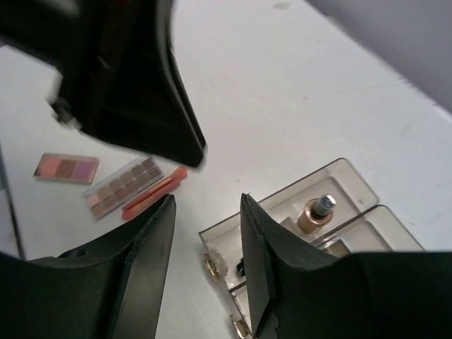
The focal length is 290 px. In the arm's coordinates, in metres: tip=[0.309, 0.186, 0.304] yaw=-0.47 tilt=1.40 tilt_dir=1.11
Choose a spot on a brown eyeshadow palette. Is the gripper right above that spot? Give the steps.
Brown eyeshadow palette: at (104, 197)
Where the gripper would land: (229, 282)
Gap right in the picture ≈ -0.199 m
Gap up in the picture ≈ 0.129 m
Picture right, in the arm's axes = (cos(yaw), sin(yaw)) = (cos(-0.47), sin(-0.47)) = (0.892, -0.453)
Picture up, in the arm's axes = (-sin(yaw), cos(yaw)) = (0.453, 0.892)
Move = gap right · picture right + gap up · picture up = -0.199 · (0.892, -0.453) + 0.129 · (0.453, 0.892) = (-0.119, 0.205) m
Goal = tip + move = (0.309, 0.186) + (-0.119, 0.205) = (0.190, 0.391) m
Distance to move = √((-0.119)² + 0.205²) = 0.237 m
Lined up (within 0.02 m)? 0.237 ≥ 0.02, so no
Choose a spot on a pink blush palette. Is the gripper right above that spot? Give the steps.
Pink blush palette: at (58, 168)
Where the gripper would land: (229, 282)
Gap right in the picture ≈ -0.291 m
Gap up in the picture ≈ 0.185 m
Picture right, in the arm's axes = (cos(yaw), sin(yaw)) = (cos(-0.47), sin(-0.47)) = (0.892, -0.453)
Picture up, in the arm's axes = (-sin(yaw), cos(yaw)) = (0.453, 0.892)
Move = gap right · picture right + gap up · picture up = -0.291 · (0.892, -0.453) + 0.185 · (0.453, 0.892) = (-0.176, 0.297) m
Goal = tip + move = (0.309, 0.186) + (-0.176, 0.297) = (0.133, 0.483) m
Distance to move = √((-0.176)² + 0.297²) = 0.345 m
Lined up (within 0.02 m)? 0.345 ≥ 0.02, so no
